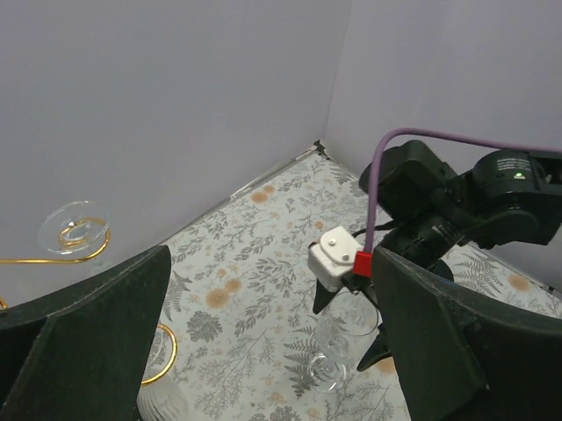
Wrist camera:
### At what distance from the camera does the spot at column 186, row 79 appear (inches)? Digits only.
23

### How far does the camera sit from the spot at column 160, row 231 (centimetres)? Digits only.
73

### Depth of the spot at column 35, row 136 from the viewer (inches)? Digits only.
18

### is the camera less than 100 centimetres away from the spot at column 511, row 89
Yes.

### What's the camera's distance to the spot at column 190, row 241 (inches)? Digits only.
29

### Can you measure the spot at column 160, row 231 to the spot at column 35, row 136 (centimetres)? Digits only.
32

